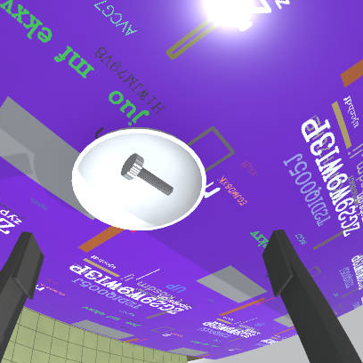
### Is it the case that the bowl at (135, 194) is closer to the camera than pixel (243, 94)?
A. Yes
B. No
B

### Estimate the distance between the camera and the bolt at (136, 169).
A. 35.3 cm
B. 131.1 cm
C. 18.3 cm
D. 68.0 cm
C

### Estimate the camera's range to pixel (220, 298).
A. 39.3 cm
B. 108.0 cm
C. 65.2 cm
A

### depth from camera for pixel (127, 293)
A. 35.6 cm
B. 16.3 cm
A

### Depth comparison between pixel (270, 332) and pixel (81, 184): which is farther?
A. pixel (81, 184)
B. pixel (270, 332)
B

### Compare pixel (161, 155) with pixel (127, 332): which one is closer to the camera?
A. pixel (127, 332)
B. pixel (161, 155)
B

